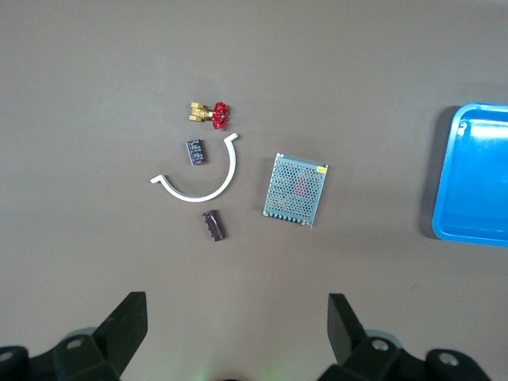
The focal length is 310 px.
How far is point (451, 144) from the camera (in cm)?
56.6
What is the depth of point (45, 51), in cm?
61.7
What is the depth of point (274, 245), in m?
0.654
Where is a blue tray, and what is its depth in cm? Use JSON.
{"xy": [476, 198], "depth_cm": 61.2}
